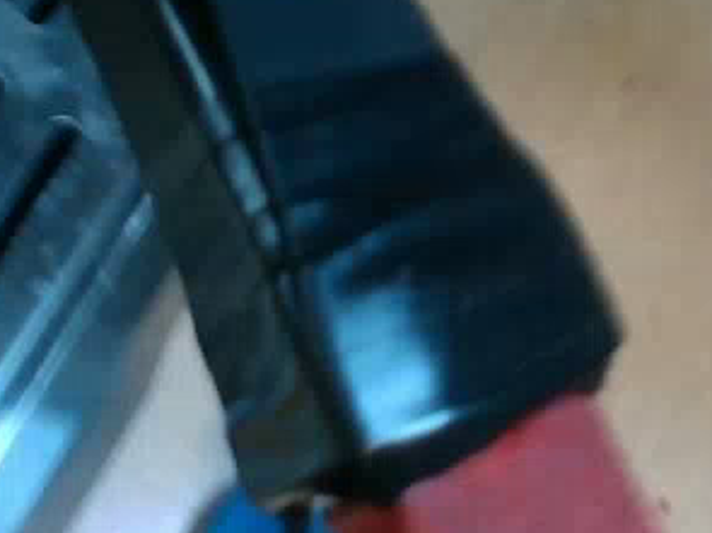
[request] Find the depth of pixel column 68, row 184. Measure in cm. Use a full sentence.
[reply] Relative to the camera, pixel column 68, row 184 sits at a depth of 24.9 centimeters.
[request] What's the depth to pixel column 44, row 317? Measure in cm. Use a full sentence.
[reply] Along the camera's viewing axis, pixel column 44, row 317 is 24.2 centimeters out.
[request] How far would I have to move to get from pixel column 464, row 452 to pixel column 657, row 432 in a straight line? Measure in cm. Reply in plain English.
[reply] Straight-line distance, pixel column 464, row 452 to pixel column 657, row 432: 23.4 centimeters.
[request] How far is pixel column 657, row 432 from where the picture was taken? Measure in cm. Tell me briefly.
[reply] Pixel column 657, row 432 is at a depth of 34.1 centimeters.
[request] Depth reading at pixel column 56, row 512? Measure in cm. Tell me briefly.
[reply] The camera depth at pixel column 56, row 512 is 25.4 centimeters.
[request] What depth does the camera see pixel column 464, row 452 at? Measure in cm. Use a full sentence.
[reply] Measured from the camera, pixel column 464, row 452 is 11.6 centimeters away.
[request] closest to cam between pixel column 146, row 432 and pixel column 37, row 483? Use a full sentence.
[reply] Looking at pixel column 146, row 432 and pixel column 37, row 483, what sits nearer the lens is pixel column 37, row 483.
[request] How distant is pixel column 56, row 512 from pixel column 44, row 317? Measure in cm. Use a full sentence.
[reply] The vector from pixel column 44, row 317 to pixel column 56, row 512 has a length of 3.7 centimeters.
